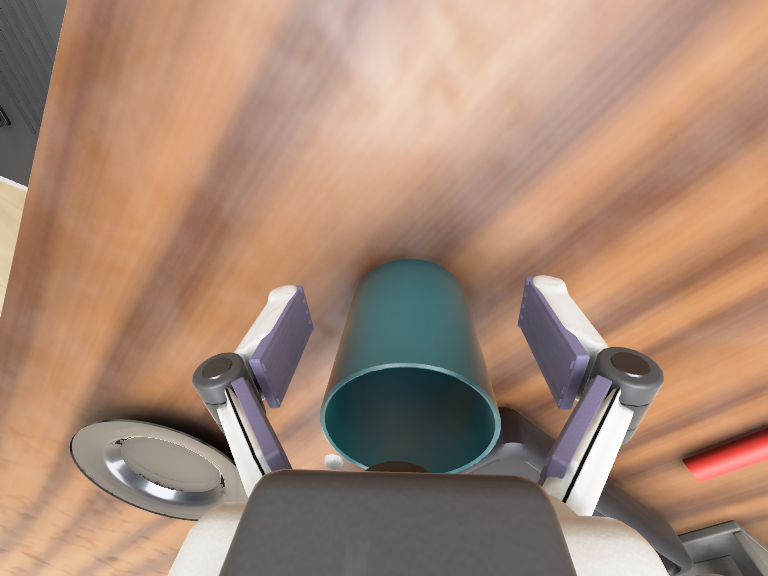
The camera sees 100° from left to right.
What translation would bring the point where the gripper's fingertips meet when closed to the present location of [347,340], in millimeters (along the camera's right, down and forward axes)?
(-27, 14, 1)

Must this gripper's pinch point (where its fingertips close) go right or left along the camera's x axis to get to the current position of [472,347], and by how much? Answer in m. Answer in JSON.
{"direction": "right", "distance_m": 0.024}

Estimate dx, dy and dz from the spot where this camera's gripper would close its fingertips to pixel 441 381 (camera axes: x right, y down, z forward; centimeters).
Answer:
(2.1, 4.5, 4.5)

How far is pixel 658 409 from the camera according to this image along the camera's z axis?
220 mm

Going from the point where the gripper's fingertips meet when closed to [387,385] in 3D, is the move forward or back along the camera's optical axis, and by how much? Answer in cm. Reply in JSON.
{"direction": "forward", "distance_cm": 4.8}

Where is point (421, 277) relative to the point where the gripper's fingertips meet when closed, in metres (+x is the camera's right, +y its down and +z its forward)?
(0.007, -0.013, 0.022)

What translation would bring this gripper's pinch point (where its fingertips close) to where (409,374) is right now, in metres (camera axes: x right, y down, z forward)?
(0.004, 0.044, 0.058)

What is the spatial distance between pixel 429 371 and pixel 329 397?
8.8 cm

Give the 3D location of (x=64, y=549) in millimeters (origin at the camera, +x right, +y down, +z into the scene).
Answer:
(-444, 364, 445)

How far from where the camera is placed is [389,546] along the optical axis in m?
0.028

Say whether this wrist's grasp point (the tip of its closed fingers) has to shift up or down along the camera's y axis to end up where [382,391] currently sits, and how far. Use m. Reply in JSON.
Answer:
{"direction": "down", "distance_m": 0.050}

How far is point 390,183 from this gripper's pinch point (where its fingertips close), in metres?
0.063

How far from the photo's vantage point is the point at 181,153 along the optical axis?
0.511 ft

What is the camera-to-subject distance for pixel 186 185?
0.164 metres

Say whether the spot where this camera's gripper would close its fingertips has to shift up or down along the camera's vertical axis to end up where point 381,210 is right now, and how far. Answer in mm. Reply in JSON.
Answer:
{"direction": "up", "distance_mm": 48}

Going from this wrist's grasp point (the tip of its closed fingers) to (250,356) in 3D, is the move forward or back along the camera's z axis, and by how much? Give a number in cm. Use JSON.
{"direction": "back", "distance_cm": 3.0}

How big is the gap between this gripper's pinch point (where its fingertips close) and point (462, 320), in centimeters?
2.4

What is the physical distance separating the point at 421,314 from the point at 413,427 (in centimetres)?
6.8

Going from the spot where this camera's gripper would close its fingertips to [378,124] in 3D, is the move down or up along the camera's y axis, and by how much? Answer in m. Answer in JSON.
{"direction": "up", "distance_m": 0.081}

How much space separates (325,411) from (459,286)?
93mm
